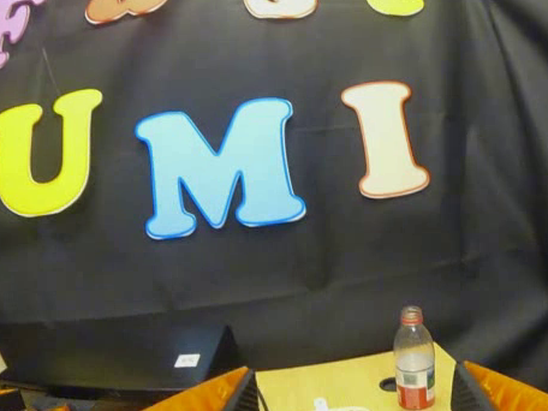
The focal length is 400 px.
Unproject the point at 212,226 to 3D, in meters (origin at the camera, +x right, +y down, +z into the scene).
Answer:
(-0.136, 0.051, 0.835)

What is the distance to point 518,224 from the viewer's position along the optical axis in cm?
82.5

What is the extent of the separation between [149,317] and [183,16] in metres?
0.85

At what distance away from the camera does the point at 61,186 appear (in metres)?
0.82

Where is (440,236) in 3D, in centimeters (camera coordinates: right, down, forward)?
(38.7, 8.2, 84.1)

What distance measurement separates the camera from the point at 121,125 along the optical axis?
853mm

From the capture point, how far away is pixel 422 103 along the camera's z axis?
34.99 inches

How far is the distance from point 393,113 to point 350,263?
421 millimetres

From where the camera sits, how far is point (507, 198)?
840 mm

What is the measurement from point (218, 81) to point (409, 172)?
518 mm

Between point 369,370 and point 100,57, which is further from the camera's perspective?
point 100,57

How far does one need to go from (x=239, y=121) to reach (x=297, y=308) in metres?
0.49

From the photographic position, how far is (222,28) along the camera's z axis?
89.6 cm

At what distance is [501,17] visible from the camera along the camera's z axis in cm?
87.2

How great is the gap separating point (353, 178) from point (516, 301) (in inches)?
20.53

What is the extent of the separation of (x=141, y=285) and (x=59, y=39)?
78.0 centimetres

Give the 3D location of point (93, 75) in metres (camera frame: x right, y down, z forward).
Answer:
(-0.479, -0.370, 0.862)

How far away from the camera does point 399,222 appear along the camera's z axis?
2.758ft

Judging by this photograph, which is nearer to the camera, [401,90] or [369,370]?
[369,370]

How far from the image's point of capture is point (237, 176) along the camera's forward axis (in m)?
0.85

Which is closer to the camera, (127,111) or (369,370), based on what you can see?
(369,370)
